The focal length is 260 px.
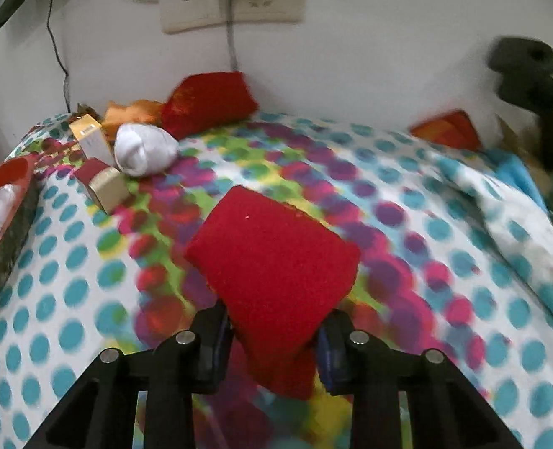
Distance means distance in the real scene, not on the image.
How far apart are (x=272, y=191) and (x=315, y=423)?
0.16 metres

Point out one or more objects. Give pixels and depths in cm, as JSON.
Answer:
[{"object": "orange toy", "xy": [131, 113], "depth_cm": 24.1}, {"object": "rolled white sock", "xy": [145, 148], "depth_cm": 19.2}, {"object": "polka-dot cloth", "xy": [461, 316], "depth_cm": 11.9}, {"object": "dark red box", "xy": [104, 186], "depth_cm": 17.2}, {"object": "socket plate", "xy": [207, 8], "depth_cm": 19.7}]

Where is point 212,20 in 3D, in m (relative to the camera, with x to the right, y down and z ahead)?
(-0.069, -0.223, 0.209)

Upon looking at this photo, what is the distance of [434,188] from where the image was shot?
195mm

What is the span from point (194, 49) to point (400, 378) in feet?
1.12

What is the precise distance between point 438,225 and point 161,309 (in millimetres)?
198

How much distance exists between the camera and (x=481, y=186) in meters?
0.14

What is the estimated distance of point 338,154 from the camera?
22.8cm

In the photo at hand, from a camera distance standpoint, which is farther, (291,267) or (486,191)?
(486,191)

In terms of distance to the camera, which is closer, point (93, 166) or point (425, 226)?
point (425, 226)

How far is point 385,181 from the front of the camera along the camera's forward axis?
200mm

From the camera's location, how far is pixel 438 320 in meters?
0.12

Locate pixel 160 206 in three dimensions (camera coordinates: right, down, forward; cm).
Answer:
(-9.2, -1.4, 18.9)

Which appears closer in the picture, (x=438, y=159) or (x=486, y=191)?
(x=486, y=191)

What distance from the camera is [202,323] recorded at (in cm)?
8.4

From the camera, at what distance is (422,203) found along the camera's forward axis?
0.18 m

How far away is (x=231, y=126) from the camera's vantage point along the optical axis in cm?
26.9

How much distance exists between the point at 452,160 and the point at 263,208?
6.50 inches
